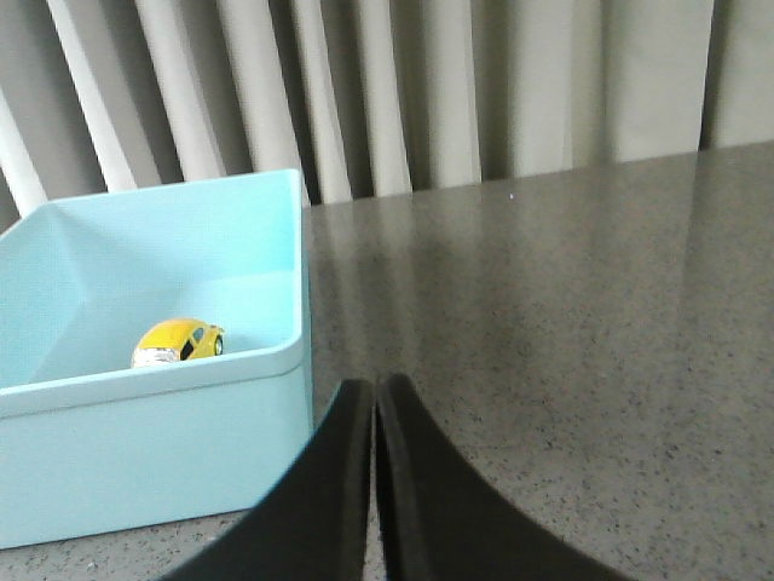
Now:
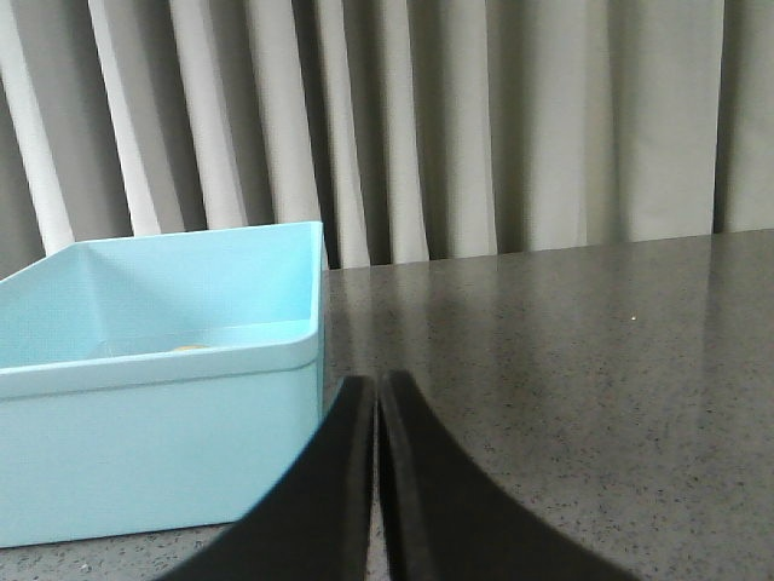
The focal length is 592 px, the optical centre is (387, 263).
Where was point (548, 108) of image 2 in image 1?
[534, 24]
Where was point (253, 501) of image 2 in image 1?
[250, 495]
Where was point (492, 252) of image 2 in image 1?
[476, 180]
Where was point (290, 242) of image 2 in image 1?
[269, 193]
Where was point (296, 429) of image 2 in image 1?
[288, 432]
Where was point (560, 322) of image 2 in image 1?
[545, 266]
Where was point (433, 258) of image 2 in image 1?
[416, 188]
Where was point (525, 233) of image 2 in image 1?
[509, 156]
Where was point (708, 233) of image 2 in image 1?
[694, 150]
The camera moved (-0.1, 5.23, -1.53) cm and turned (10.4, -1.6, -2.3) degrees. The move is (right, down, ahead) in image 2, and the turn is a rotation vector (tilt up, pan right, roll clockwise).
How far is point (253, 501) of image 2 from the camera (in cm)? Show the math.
Same point in image 1: (250, 495)
Lens distortion: small
Corrected for the turn = (250, 495) rotated by (-10.4, 1.6, 2.3) degrees = (243, 622)
Disparity in y = 622 - 501 = 121 px
Pixels from centre = 622 - 263 = 359 px
Depth = (focal length * move down - pixels from centre * move ahead) / disparity = (592 * 5.23 - 359 * (-1.53)) / 121 = (3096.16 - (-549.27)) / 121 = 3645.43 / 121 = 30.1 cm
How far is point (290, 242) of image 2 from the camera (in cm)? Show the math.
Same point in image 1: (269, 193)
Lens distortion: small
Corrected for the turn = (269, 193) rotated by (-10.4, 1.6, 2.3) degrees = (287, 297)
Disparity in y = 297 - 242 = 55 px
Pixels from centre = 297 - 263 = 34 px
Depth = (focal length * move down - pixels from centre * move ahead) / disparity = (592 * 5.23 - 34 * (-1.53)) / 55 = (3096.16 - (-52.02)) / 55 = 3148.18 / 55 = 57.2 cm
